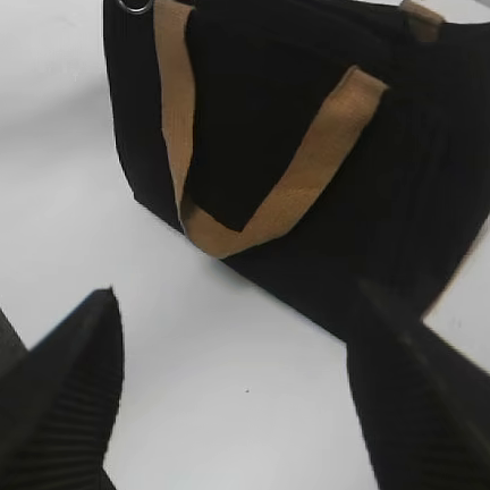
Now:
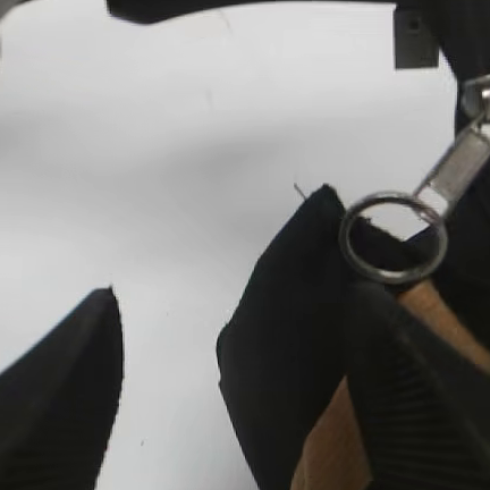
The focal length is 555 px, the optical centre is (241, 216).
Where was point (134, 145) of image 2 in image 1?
[34, 103]
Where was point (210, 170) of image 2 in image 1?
[90, 100]
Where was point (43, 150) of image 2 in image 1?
out of view
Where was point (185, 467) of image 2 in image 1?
[128, 245]
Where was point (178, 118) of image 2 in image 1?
[59, 79]
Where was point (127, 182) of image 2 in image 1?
[37, 123]
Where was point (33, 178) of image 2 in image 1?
out of view
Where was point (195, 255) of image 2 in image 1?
[97, 145]
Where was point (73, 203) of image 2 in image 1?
[5, 146]
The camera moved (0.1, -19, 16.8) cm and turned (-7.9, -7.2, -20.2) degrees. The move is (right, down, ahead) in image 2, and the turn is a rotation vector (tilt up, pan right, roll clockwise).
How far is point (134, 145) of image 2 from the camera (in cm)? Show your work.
Same point in image 1: (34, 103)
Lens distortion: small
Corrected for the turn = (34, 103) rotated by (7.9, 7.2, 20.2) degrees = (166, -27)
Disparity in y = -27 - 145 = -172 px
Pixels from centre = -27 - 216 = -243 px
Depth = (focal length × move down - pixels from centre × move ahead) / disparity = (555 × (-19) - (-243) × 16.8) / (-172) = (-10545 - (-4082.4)) / (-172) = -6462.6 / (-172) = 37.6 cm
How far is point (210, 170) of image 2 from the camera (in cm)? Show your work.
Same point in image 1: (90, 100)
Lens distortion: small
Corrected for the turn = (90, 100) rotated by (7.9, 7.2, 20.2) degrees = (220, -13)
Disparity in y = -13 - 170 = -183 px
Pixels from centre = -13 - 216 = -229 px
Depth = (focal length × move down - pixels from centre × move ahead) / disparity = (555 × (-19) - (-229) × 16.8) / (-183) = (-10545 - (-3847.2)) / (-183) = -6697.8 / (-183) = 36.6 cm
